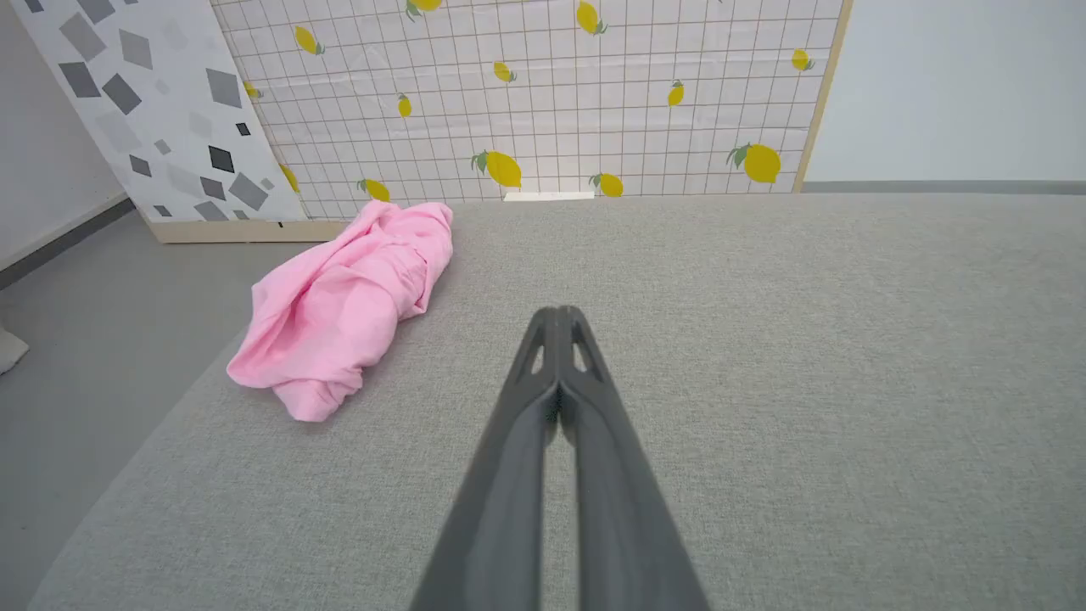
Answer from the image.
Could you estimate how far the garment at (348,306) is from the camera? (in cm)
27.7 cm.

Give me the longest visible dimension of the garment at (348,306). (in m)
0.204 m.

